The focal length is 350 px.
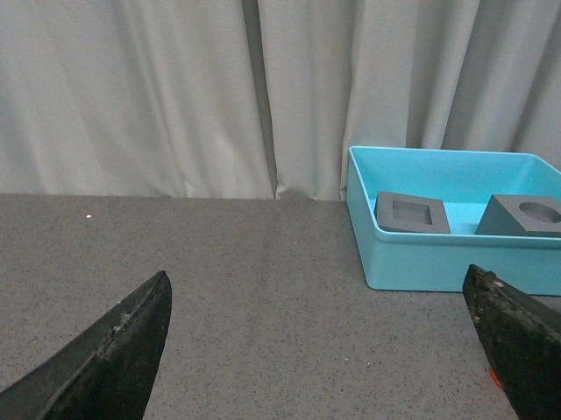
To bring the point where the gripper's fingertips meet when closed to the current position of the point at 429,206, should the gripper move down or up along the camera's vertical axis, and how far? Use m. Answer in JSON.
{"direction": "up", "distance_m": 0.031}

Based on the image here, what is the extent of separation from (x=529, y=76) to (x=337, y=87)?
31.2cm

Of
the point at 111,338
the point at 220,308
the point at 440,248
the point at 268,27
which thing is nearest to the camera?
the point at 111,338

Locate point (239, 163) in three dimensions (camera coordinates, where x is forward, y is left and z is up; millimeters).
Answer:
(613, 70, 91)

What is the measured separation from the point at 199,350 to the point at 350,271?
22.8 cm

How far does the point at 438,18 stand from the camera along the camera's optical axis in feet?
1.618

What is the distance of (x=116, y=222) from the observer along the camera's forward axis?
22.74 inches

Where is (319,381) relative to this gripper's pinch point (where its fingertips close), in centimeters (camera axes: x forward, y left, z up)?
(25.4, -3.0, -15.2)

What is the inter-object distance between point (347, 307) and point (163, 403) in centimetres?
23.2

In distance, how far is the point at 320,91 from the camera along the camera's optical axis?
1.806ft

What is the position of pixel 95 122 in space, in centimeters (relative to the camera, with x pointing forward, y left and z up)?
(55.8, 29.6, 14.9)

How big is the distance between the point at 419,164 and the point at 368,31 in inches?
9.66

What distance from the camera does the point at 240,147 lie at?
59.3 cm

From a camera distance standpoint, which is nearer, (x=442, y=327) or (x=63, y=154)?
(x=442, y=327)

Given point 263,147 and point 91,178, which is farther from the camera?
point 91,178

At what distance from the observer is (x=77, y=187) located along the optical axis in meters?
0.642

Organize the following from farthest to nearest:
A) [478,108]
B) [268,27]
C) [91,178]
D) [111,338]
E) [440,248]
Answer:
[91,178], [478,108], [268,27], [440,248], [111,338]

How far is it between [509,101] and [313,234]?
15.46 inches

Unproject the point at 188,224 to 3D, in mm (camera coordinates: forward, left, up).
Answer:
(578, 151, -15)

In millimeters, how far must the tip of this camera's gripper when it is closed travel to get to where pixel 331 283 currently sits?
382

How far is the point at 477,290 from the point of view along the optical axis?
0.094 m

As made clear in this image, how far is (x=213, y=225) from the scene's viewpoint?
579 mm

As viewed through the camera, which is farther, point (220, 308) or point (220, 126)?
point (220, 126)

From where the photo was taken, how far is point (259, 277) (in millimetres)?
479

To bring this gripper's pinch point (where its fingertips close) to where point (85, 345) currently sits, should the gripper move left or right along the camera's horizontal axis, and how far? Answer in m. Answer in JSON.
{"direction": "left", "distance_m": 0.049}

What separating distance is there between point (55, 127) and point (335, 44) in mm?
470

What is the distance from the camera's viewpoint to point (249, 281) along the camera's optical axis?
0.472 meters
